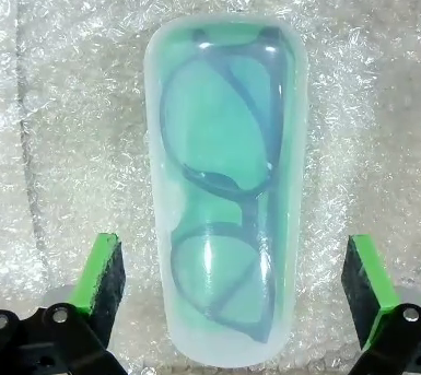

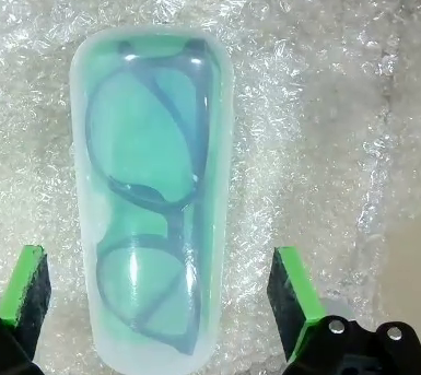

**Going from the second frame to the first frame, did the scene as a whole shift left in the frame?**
No.

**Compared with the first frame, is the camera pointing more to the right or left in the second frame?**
Right.

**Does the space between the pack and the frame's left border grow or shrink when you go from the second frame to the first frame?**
Grow.

